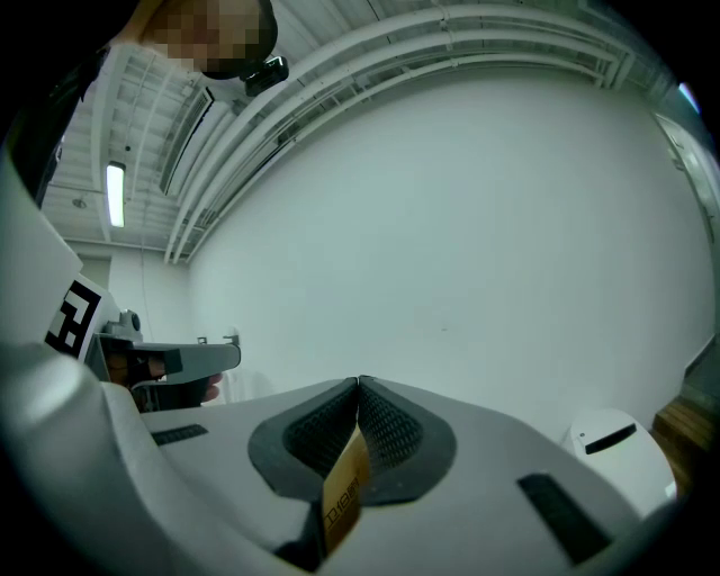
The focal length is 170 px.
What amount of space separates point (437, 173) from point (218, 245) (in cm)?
250.1

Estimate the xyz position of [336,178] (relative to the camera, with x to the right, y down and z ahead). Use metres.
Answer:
(-0.158, -0.716, 0.984)

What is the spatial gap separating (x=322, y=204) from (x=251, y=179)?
0.991m

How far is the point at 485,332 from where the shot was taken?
0.604m

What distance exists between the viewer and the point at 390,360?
780mm

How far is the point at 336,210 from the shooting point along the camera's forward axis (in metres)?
0.966

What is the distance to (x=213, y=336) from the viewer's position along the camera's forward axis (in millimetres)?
1827

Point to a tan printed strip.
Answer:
(342, 492)

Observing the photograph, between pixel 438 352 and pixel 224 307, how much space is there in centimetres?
212.3

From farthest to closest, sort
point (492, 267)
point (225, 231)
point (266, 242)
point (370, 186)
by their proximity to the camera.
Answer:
point (225, 231)
point (266, 242)
point (370, 186)
point (492, 267)

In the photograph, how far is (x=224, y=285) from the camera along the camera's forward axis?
1642 millimetres

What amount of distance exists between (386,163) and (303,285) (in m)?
0.889

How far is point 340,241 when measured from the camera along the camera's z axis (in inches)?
37.13

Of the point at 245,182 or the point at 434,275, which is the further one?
the point at 245,182

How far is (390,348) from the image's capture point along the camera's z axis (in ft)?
2.574

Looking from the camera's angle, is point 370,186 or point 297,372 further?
point 297,372

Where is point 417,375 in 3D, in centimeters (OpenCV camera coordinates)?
(26.2, 40.2, 71.8)

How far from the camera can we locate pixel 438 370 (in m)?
0.679
